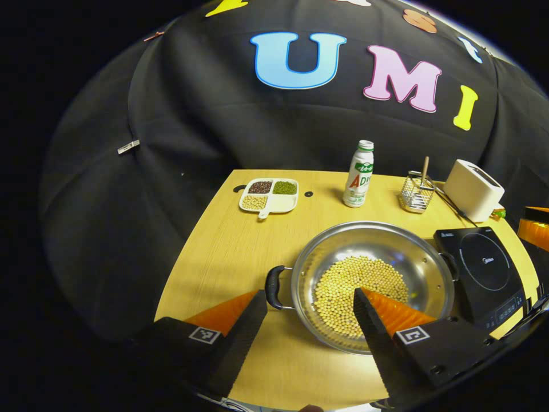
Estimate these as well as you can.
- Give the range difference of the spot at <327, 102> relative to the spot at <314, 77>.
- 0.072 m
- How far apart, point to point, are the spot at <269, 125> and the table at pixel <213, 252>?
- 0.516 m
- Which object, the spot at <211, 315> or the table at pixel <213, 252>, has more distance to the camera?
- the table at pixel <213, 252>
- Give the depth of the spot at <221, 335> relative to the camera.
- 0.070 m
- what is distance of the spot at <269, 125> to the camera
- 0.616 m
